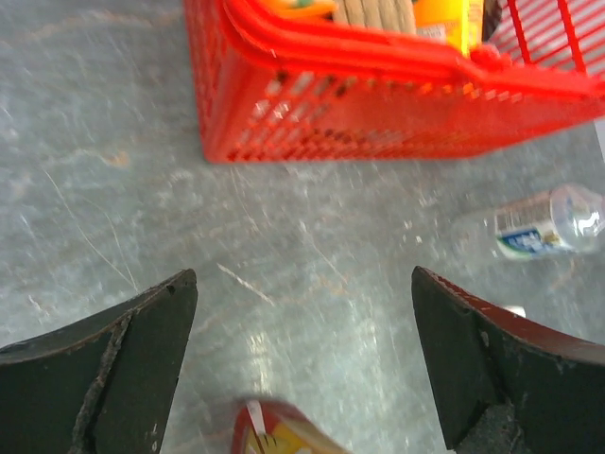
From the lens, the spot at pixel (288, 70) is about 17 cm away.
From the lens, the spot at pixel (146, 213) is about 34 cm away.
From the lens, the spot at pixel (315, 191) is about 42 cm away.
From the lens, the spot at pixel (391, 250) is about 45 cm away.
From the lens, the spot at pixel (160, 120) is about 36 cm away.
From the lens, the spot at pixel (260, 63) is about 16 cm away.
